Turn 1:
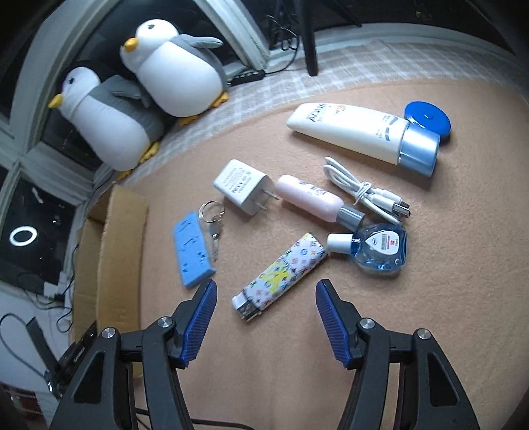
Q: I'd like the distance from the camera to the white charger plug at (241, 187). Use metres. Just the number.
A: 0.172
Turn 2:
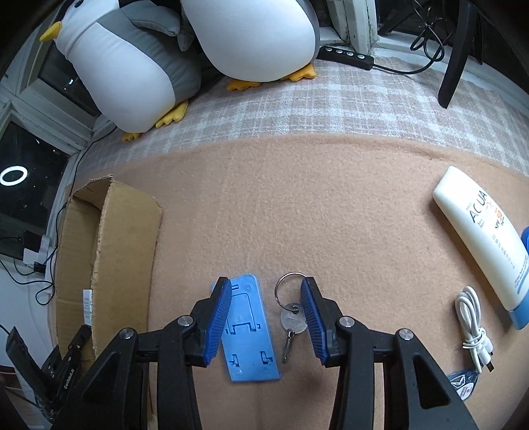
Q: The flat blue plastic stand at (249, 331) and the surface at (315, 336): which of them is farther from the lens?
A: flat blue plastic stand at (249, 331)
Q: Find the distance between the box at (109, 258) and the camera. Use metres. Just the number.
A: 0.120
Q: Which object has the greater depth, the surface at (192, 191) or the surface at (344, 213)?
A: surface at (192, 191)
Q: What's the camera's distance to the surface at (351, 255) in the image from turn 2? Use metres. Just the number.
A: 0.123
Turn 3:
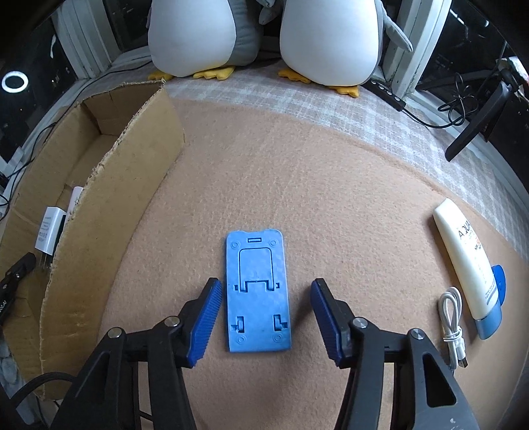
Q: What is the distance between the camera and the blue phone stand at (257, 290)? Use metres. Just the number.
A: 0.119
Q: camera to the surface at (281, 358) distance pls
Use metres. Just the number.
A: 0.110
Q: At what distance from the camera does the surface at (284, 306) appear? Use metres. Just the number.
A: 0.116
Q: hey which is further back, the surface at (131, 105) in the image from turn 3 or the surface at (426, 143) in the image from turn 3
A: surface at (426, 143) in the image from turn 3
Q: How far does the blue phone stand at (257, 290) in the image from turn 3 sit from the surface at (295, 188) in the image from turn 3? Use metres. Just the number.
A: 0.079
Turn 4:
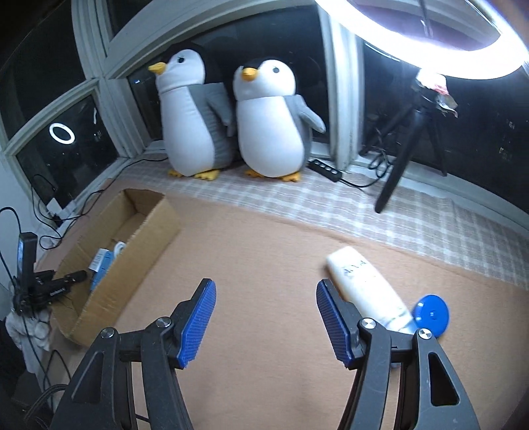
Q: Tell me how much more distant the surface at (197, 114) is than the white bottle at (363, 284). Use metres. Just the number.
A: 0.138
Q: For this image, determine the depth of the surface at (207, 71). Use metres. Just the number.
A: 0.283
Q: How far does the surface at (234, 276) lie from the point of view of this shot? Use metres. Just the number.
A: 0.244
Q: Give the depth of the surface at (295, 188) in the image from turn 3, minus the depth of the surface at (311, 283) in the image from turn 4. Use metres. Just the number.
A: -0.072
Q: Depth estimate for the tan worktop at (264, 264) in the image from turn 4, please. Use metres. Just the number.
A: 0.249
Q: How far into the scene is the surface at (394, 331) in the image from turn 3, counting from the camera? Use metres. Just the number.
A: 0.113
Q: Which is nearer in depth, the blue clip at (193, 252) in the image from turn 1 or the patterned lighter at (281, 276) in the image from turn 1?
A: patterned lighter
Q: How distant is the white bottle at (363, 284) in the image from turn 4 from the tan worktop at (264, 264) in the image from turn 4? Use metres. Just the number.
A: 0.121
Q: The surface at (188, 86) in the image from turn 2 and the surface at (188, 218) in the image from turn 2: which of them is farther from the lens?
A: surface at (188, 86) in the image from turn 2
